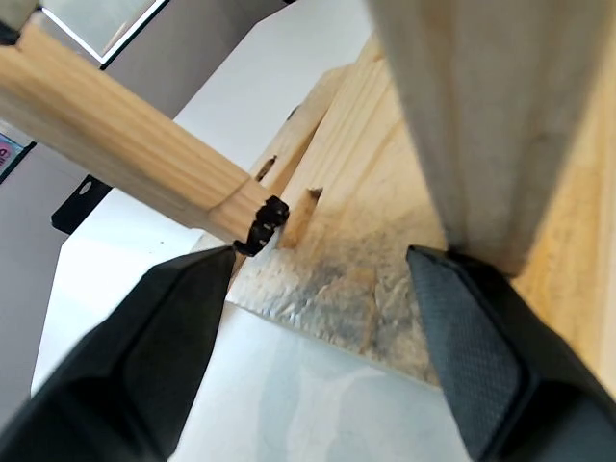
<question>At what distance from the camera does the point at (x=420, y=123) appear?</question>
<answer>It's about 5.0 centimeters away.</answer>
<question>At what distance from the camera does the point at (x=602, y=228) appear?</question>
<answer>It's about 8.0 centimeters away.</answer>
<question>At what distance from the camera does the point at (x=329, y=286) appear?</question>
<answer>It's about 11.4 centimeters away.</answer>
<question>At what distance from the camera does the point at (x=56, y=50) appear?</question>
<answer>It's about 9.5 centimeters away.</answer>
<question>At what distance from the camera does the point at (x=551, y=279) appear?</question>
<answer>It's about 8.1 centimeters away.</answer>
<question>At what distance from the camera does the point at (x=375, y=350) appear?</question>
<answer>It's about 9.4 centimeters away.</answer>
